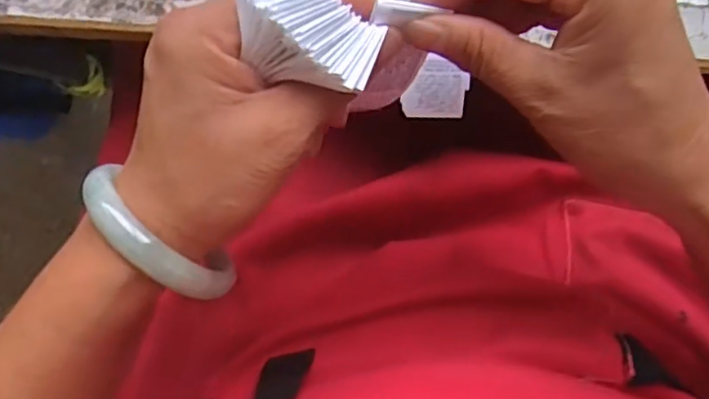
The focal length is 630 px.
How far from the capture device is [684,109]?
0.204 meters

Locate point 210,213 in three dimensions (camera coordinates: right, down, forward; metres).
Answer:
(-0.051, 0.005, 0.233)

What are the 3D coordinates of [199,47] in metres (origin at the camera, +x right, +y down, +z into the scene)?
(-0.052, -0.052, 0.218)

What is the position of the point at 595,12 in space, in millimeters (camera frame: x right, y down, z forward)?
(82, -63, 202)

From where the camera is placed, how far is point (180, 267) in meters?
0.239

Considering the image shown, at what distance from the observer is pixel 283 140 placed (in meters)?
0.229

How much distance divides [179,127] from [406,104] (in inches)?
5.42

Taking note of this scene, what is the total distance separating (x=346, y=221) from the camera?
13.96 inches

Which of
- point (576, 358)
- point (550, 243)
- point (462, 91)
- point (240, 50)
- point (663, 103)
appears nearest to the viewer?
point (663, 103)

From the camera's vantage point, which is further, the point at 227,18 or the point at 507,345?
the point at 507,345

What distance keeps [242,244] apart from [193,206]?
117 millimetres

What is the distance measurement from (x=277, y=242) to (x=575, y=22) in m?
0.203

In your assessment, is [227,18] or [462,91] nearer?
[227,18]

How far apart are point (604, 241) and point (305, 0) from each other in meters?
0.236

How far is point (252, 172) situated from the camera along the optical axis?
0.229 m

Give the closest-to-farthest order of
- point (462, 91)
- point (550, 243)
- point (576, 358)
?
point (576, 358)
point (462, 91)
point (550, 243)

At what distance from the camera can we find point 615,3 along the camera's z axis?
19.8 centimetres

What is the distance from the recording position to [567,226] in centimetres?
37.0

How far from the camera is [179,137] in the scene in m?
0.225

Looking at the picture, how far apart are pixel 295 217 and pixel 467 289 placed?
0.333 ft

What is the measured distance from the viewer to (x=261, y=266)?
35.0 centimetres

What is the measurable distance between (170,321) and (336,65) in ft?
0.635

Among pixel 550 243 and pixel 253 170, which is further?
pixel 550 243
